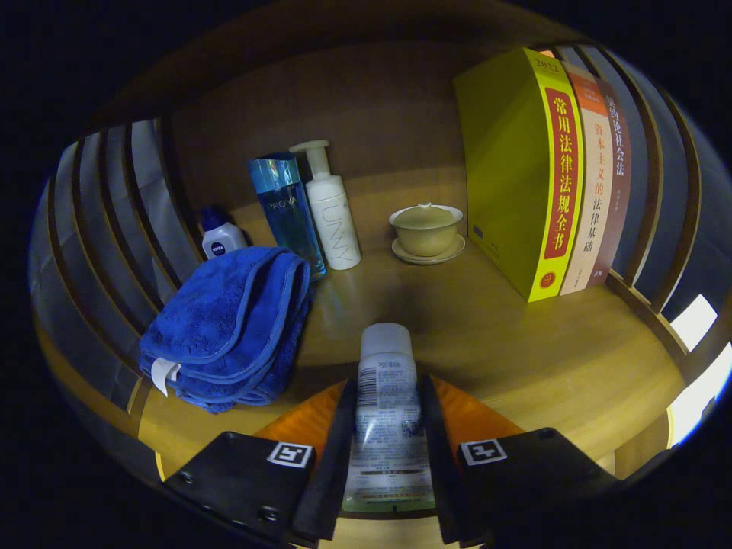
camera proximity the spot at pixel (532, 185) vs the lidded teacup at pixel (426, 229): The spot at pixel (532, 185).
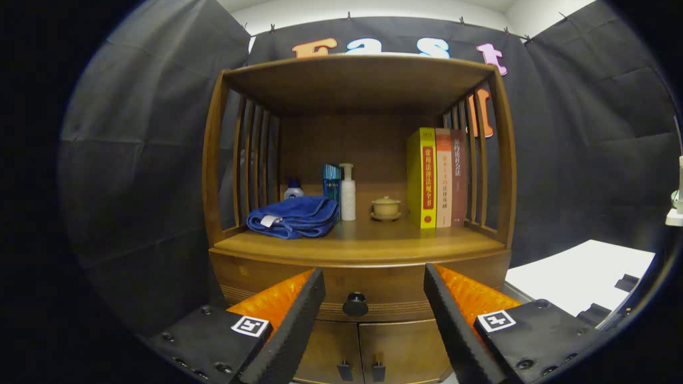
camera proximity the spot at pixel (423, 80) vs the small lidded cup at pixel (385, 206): The spot at pixel (423, 80).
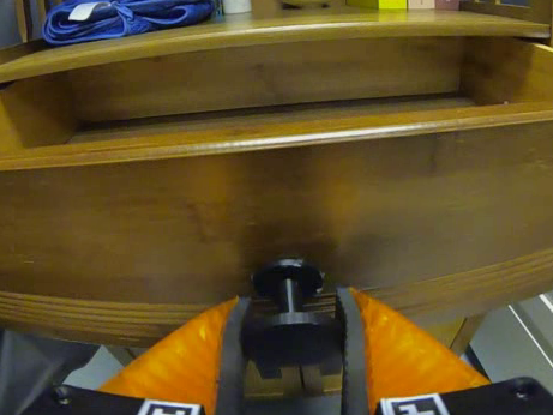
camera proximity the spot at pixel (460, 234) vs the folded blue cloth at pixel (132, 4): The spot at pixel (460, 234).
